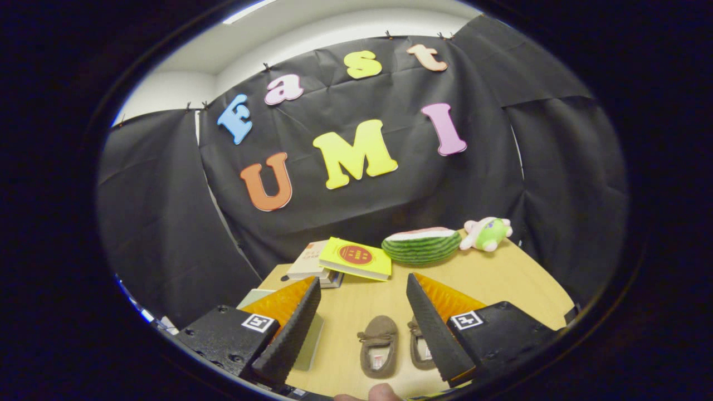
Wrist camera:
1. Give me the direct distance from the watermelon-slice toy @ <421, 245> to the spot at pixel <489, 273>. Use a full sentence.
The spot at pixel <489, 273> lies at a distance from the watermelon-slice toy @ <421, 245> of about 275 mm.
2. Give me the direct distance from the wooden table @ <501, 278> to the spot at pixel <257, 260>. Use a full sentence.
The spot at pixel <257, 260> lies at a distance from the wooden table @ <501, 278> of about 1348 mm.
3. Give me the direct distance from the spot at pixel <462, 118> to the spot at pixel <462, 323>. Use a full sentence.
The spot at pixel <462, 323> lies at a distance from the spot at pixel <462, 118> of about 1027 mm.
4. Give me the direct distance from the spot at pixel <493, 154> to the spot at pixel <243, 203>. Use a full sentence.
The spot at pixel <243, 203> lies at a distance from the spot at pixel <493, 154> of about 1488 mm.
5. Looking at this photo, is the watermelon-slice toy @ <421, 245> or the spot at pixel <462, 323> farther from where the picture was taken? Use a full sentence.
As for the watermelon-slice toy @ <421, 245> and the spot at pixel <462, 323>, the farther away is the watermelon-slice toy @ <421, 245>.
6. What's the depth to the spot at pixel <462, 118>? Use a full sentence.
The distance from the camera to the spot at pixel <462, 118> is 743 mm.
